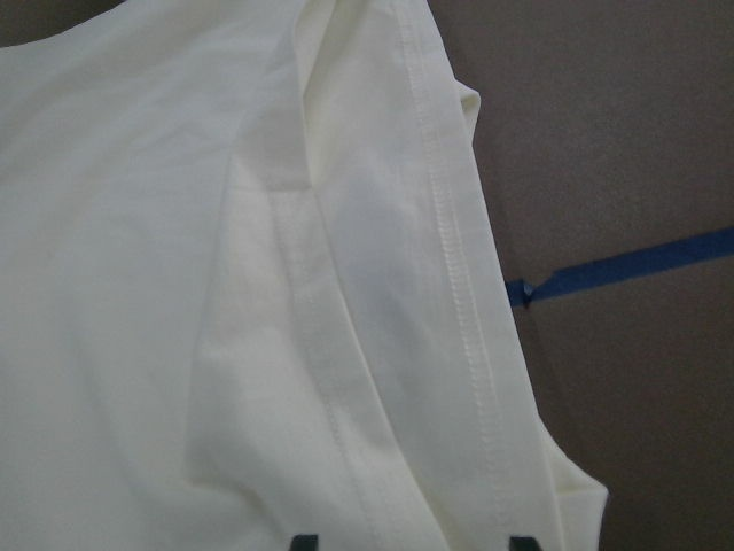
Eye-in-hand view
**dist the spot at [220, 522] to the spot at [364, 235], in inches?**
Taking depth into account, the spot at [220, 522] and the spot at [364, 235] are 4.7 in apart.

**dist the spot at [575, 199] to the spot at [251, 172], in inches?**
Taking depth into account, the spot at [575, 199] and the spot at [251, 172] are 5.8 in apart.

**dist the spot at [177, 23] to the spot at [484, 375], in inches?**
Taking depth into account, the spot at [177, 23] and the spot at [484, 375] are 11.4 in apart.

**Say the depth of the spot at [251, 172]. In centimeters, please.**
The z-distance from the camera to the spot at [251, 172] is 25.8 cm.

